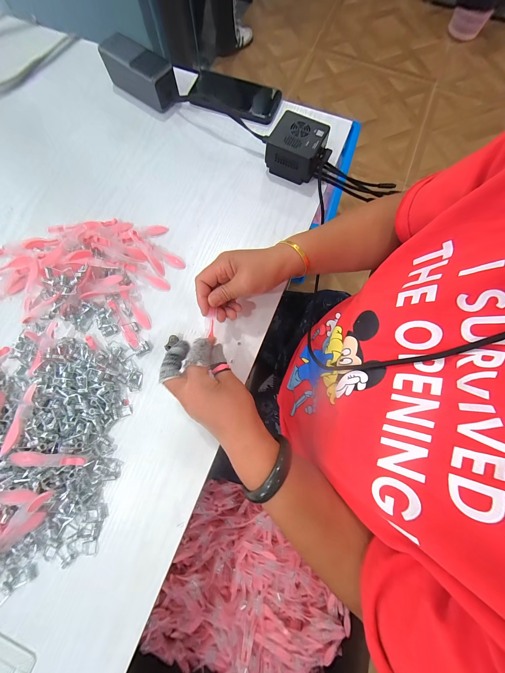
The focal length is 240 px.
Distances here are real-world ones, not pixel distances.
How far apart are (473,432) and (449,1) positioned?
8.815ft

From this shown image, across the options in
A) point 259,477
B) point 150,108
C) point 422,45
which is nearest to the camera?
point 259,477

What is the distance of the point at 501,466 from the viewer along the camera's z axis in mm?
144

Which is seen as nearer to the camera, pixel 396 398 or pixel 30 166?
pixel 396 398

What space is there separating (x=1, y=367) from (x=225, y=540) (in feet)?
1.872

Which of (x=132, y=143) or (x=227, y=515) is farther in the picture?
(x=227, y=515)

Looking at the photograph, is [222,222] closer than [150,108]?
Yes

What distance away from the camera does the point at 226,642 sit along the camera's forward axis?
1.734ft

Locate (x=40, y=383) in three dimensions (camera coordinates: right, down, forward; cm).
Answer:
(-27.1, 6.0, 30.6)

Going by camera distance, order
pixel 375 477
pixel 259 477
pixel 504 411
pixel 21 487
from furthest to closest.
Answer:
pixel 21 487 > pixel 259 477 > pixel 375 477 > pixel 504 411

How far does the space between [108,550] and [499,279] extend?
45.5 centimetres

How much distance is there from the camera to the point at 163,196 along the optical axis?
40.3cm

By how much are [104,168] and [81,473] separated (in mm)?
475

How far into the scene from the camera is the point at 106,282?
1.102 feet

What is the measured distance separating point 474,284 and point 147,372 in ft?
1.153

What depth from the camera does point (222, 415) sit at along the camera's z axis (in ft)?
0.795

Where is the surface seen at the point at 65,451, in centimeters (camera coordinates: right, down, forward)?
(-22.1, 13.5, 28.3)

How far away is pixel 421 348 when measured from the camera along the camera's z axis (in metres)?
0.211

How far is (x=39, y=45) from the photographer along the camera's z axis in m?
0.462

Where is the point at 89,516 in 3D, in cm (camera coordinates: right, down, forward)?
(-19.2, 21.3, 28.3)

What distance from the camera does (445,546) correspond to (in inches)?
5.62

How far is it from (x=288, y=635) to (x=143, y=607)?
1.595 feet

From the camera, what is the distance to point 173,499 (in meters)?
0.292
